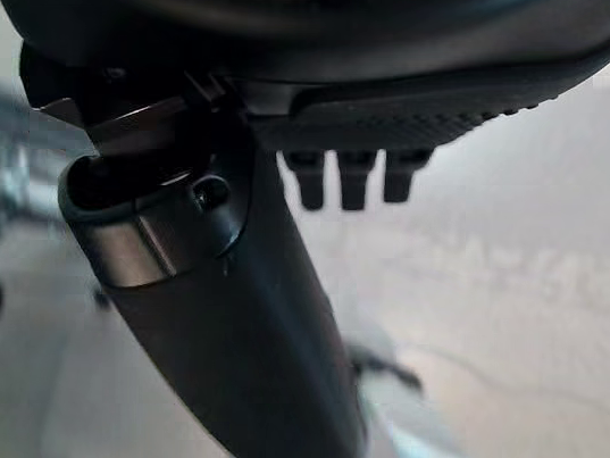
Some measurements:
> From the camera's point of view, is the surface at [591, 301] more than 270 mm away?
(a) Yes (b) No
a
> Along the viewing direction, how far away is the surface at [487, 202]?
(a) 894 mm (b) 569 mm (c) 362 mm
b
> Nearer to camera: the surface at [517, 347], or the surface at [252, 123]?
(a) the surface at [517, 347] (b) the surface at [252, 123]
b
> Distance of the surface at [212, 367] from the lens?
(a) 461 mm (b) 243 mm (c) 67 mm (d) 128 mm
c
> I'm checking: the surface at [359, 22] further than 80 mm from the camera?
(a) Yes (b) No
b
> How far does the surface at [431, 300] lie from the point of view of this shot?
(a) 298 mm (b) 549 mm (c) 162 mm
b
> How far do you reckon the surface at [591, 301] is from the surface at [517, 347]?
(a) 139 mm (b) 260 mm
a
